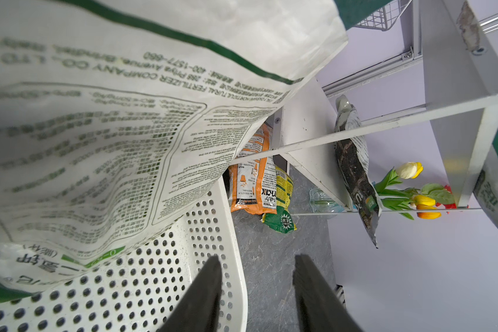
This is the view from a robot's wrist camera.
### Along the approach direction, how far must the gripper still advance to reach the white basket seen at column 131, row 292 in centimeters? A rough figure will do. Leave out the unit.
8

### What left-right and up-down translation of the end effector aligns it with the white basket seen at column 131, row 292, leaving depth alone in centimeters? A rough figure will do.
15 left, 15 down

